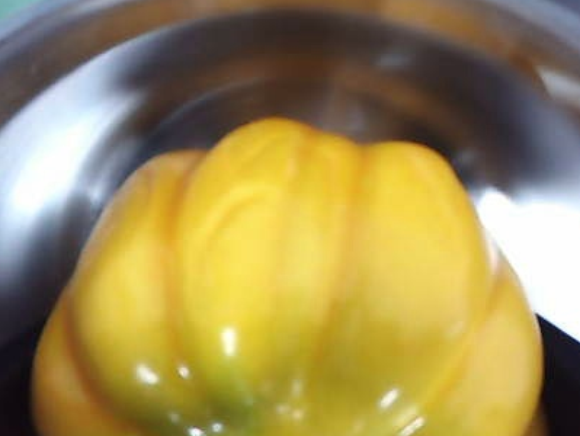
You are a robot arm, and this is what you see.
the surface at (148, 297)/the surface at (39, 44) closer to camera - the surface at (148, 297)
closer one (the surface at (476, 45), the surface at (157, 429)) - the surface at (157, 429)
depth at the surface at (252, 413) - 7.6 cm
point-to-point distance the surface at (39, 44)–the surface at (460, 324) - 10.7 cm
the surface at (265, 350) distance to camera - 7.6 cm
